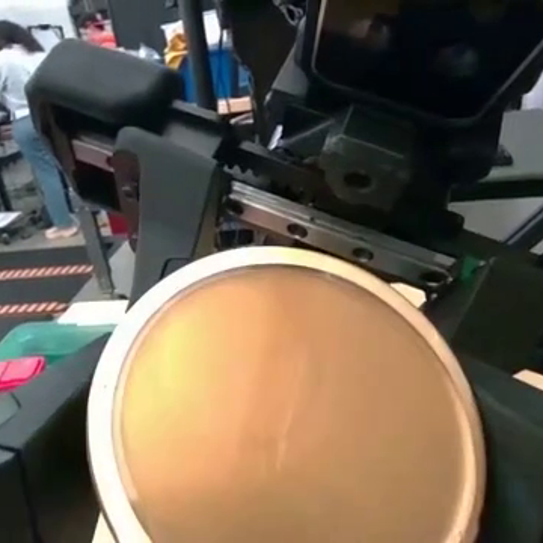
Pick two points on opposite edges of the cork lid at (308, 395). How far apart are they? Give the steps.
Physical size ≈ 6.1 cm
Opposite edges: (91, 395), (471, 395)
Size in the image = 471 - 91 = 380 px
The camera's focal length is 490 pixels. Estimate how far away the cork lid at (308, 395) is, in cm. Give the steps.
Depth = focal length · physical size / size in the image = 490 · 6.1 / 380 = 7.9 cm
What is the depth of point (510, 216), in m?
0.959
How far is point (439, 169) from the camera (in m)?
0.129
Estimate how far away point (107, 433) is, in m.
0.071
